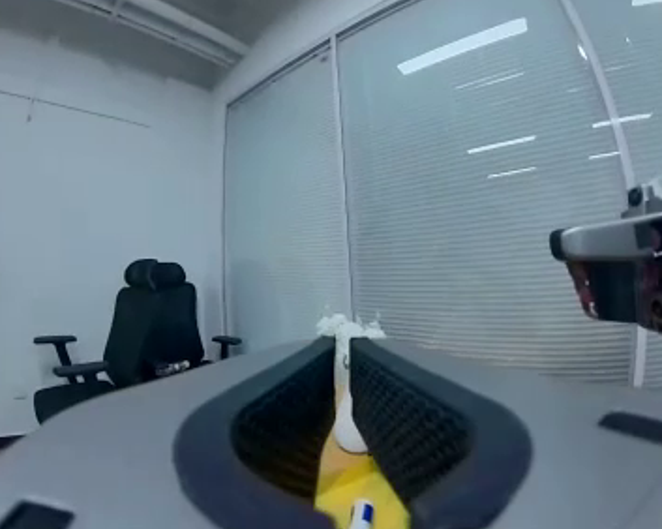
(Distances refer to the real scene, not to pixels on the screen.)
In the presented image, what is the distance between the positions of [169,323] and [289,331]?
0.843 m

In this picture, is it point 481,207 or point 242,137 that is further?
point 242,137

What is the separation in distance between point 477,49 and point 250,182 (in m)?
1.446

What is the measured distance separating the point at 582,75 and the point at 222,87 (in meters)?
2.340

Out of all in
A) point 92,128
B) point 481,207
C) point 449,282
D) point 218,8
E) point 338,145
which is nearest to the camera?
point 481,207

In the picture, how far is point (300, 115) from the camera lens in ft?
4.632

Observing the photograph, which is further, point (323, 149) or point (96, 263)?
point (96, 263)

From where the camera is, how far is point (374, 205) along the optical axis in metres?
1.188

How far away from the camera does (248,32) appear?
66.94 inches

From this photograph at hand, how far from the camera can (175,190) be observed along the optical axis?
6.135 feet

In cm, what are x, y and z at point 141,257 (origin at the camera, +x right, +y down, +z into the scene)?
(-126.4, 0.1, 171.3)

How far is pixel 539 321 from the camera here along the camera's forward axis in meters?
0.843

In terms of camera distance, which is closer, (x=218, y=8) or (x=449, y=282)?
(x=449, y=282)

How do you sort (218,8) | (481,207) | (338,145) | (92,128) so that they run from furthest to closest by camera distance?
(218,8) → (92,128) → (338,145) → (481,207)

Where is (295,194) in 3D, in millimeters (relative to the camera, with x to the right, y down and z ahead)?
(-191, -371, 1466)

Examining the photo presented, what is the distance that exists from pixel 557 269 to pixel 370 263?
715 millimetres

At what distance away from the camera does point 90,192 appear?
1.432 m

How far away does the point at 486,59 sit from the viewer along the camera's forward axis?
0.817m

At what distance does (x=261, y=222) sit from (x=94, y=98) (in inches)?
57.46

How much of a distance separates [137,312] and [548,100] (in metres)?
2.054

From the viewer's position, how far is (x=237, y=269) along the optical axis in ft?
5.990

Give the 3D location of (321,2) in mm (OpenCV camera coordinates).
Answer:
(-60, -1562, 1253)

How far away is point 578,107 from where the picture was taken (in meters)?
0.663
